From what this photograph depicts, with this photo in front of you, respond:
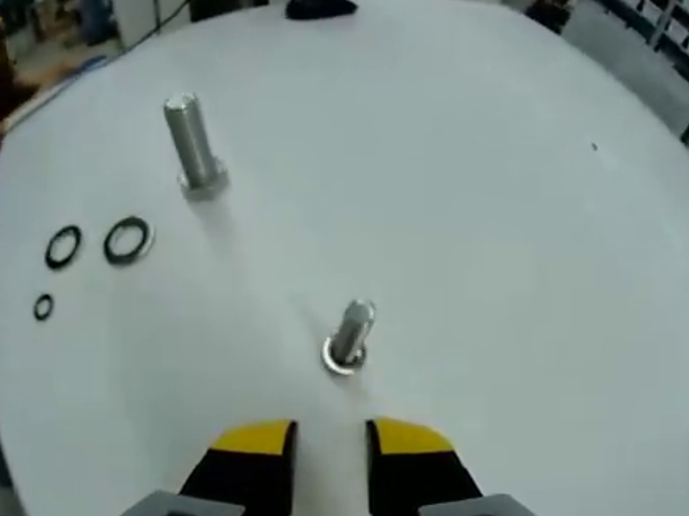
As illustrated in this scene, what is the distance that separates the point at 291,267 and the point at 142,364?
92 mm

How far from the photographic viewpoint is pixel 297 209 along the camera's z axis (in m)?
0.192

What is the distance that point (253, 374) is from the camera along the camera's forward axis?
0.141 m

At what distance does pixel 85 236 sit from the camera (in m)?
0.168

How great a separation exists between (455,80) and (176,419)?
376 mm

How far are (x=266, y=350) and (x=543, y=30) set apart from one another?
98.5 cm

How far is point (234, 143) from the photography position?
0.718ft

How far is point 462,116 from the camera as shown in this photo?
0.267m

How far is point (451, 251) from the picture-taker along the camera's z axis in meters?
0.187

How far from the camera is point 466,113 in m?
0.272

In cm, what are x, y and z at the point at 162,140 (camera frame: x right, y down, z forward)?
(-13.8, -9.3, 21.8)

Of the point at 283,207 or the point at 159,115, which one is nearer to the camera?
the point at 283,207

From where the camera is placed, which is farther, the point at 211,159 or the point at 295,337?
the point at 211,159

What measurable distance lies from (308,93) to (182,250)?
0.174m

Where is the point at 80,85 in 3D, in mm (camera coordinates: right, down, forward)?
(-320, -224, 275)

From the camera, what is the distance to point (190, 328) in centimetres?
14.8

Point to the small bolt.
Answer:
(350,336)

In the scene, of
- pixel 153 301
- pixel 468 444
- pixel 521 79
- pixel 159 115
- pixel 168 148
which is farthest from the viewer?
pixel 521 79
